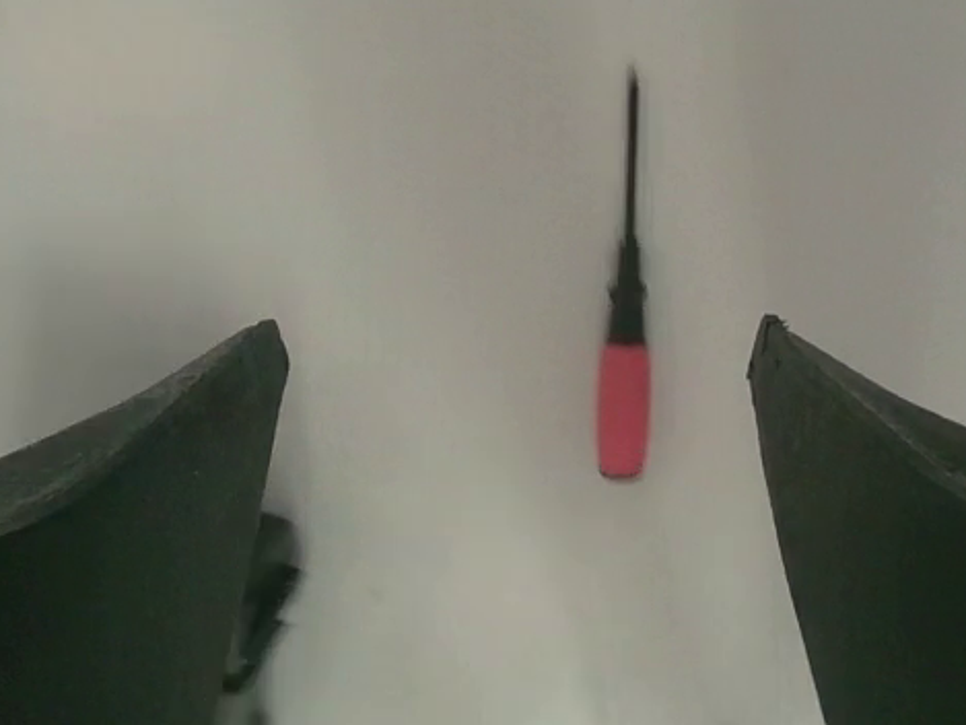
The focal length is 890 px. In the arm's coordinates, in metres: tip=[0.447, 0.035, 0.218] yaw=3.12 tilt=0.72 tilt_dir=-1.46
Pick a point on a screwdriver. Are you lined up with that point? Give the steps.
Screwdriver: pixel (625, 367)
Spot straight below the gripper: (583, 180)
Error right in the picture: about 0.019 m
Error up in the picture: about -0.075 m
Picture right, in the arm's axes = (cos(yaw), sin(yaw)) = (cos(3.12), sin(3.12)) = (-1.000, 0.022)
Picture up, in the arm's axes = (-sin(yaw), cos(yaw)) = (-0.022, -1.000)
Move = error right * picture right + error up * picture up = 0.019 * (-1.000, 0.022) + (-0.075) * (-0.022, -1.000) = (-0.017, 0.075) m
Target = tip + move = (0.447, 0.035) + (-0.017, 0.075) = (0.430, 0.110) m
Length of the move = sqrt((-0.017)^2 + 0.075^2) = 0.077 m
Lined up (within 0.02 m)? 0.077 >= 0.02, so no
